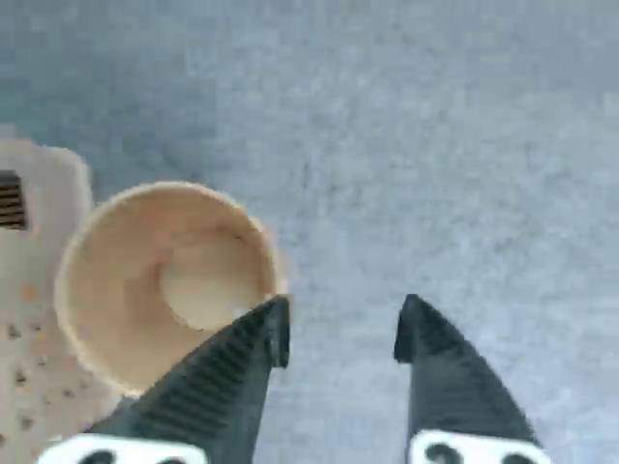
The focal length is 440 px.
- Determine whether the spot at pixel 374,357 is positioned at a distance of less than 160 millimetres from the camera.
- nope
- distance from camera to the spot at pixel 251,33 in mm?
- about 268 millimetres
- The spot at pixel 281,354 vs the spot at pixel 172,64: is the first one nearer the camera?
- yep
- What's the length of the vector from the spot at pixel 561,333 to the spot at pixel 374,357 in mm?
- about 113 millimetres
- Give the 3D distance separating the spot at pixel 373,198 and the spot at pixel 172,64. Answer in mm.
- about 144 millimetres
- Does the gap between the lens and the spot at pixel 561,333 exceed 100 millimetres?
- yep
